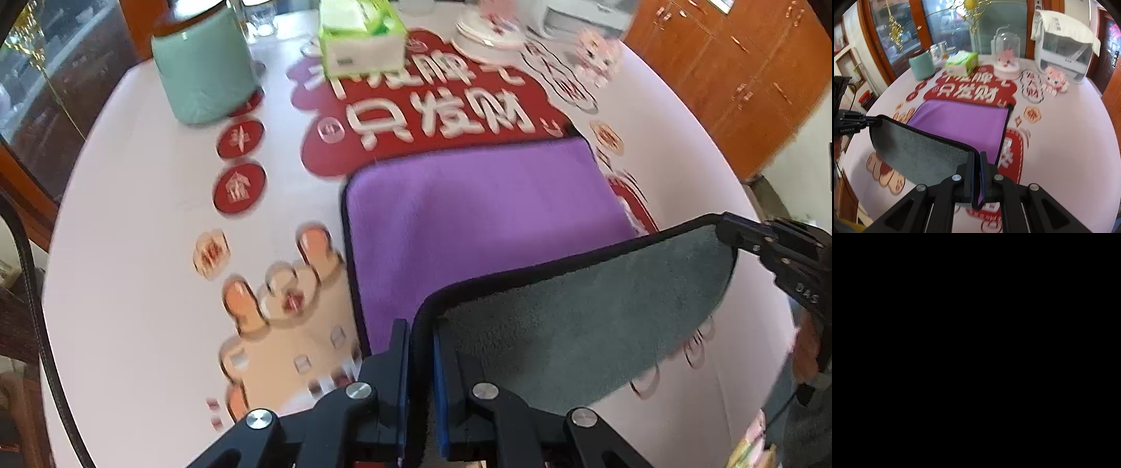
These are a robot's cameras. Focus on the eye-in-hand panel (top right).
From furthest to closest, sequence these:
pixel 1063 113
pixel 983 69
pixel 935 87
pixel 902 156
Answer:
pixel 983 69 > pixel 935 87 > pixel 1063 113 > pixel 902 156

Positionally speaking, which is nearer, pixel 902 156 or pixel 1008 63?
pixel 902 156

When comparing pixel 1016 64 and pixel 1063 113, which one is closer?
pixel 1063 113

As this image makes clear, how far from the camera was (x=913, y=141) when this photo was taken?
152 mm

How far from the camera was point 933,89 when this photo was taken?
0.42m

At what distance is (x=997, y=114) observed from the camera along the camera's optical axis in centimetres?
29.6

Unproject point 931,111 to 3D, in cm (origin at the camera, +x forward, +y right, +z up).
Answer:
(33.1, -14.0, 1.6)

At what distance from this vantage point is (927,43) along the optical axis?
0.62 m

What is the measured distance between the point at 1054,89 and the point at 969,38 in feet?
1.82

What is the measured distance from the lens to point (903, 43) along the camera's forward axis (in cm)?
71.2

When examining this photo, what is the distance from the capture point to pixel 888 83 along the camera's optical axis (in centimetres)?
104.0

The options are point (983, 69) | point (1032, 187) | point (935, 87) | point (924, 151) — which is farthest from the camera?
point (983, 69)

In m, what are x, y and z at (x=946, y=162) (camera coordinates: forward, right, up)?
(0.124, -0.036, -0.054)

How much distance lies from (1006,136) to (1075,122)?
0.24m

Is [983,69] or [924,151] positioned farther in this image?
[983,69]

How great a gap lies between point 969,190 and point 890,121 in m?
0.22

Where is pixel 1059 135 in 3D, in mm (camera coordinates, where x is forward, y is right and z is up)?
(240, 213, -45)

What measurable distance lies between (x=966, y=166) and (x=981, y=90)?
31.3 cm

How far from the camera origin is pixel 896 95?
1.462ft

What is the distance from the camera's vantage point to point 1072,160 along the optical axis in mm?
192

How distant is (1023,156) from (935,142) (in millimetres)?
183

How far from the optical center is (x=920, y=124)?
30.4 centimetres

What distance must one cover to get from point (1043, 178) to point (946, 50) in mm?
715
